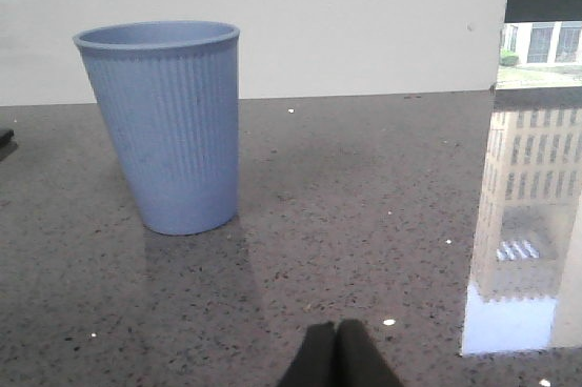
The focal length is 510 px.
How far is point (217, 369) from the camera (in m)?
0.205
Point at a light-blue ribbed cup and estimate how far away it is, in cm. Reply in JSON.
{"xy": [162, 76], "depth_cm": 24.4}
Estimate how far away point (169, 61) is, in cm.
24.1
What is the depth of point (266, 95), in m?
0.566
